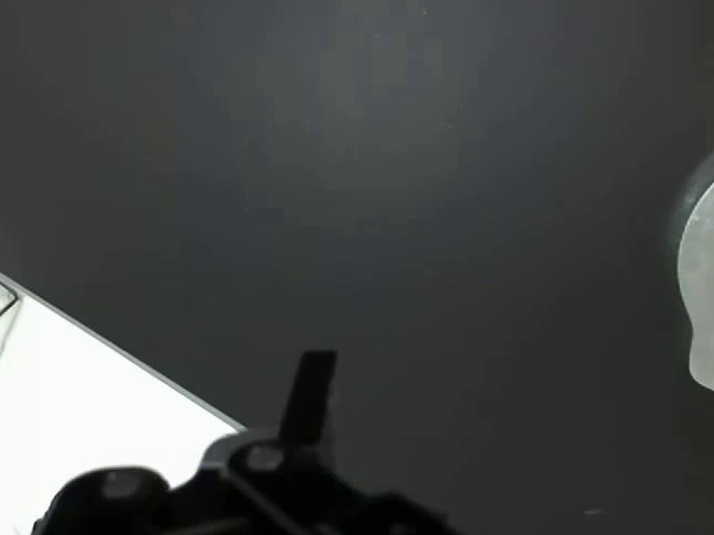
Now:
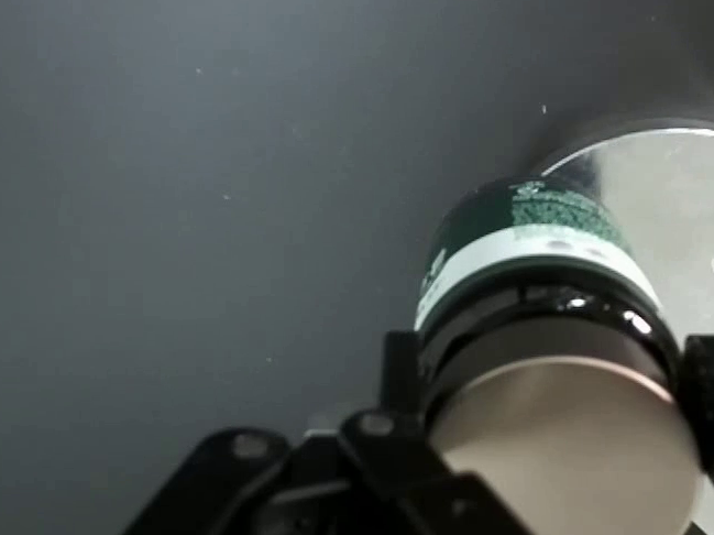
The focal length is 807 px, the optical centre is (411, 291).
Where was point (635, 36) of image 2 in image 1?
out of view
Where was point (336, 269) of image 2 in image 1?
[567, 254]
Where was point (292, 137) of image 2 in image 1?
[524, 163]
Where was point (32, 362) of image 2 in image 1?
[349, 343]
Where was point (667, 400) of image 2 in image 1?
moved
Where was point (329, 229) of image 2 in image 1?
[559, 226]
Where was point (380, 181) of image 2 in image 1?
[595, 186]
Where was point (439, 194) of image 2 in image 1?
[644, 189]
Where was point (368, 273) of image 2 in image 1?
[593, 254]
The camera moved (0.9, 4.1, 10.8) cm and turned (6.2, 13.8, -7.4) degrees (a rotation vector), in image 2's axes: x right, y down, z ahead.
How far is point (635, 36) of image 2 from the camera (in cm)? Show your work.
Match in image 1: out of view, so can't triangulate
Estimated depth ~ 28.1 cm
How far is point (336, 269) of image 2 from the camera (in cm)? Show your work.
Match in image 1: (567, 254)
Lens distortion: small
Corrected for the turn = (567, 254) rotated by (-6.2, -13.8, 7.4) degrees = (369, 349)
Parallax in y = 349 - 269 = 80 px
Pixels from centre = 349 - 291 = 58 px
Depth = (focal length * move down - pixels from centre * move ahead) / parallax = (807 * 4.1 - 58 * 10.8) / 80 = (3308.7 - 626.4) / 80 = 2682.3 / 80 = 33.5 cm
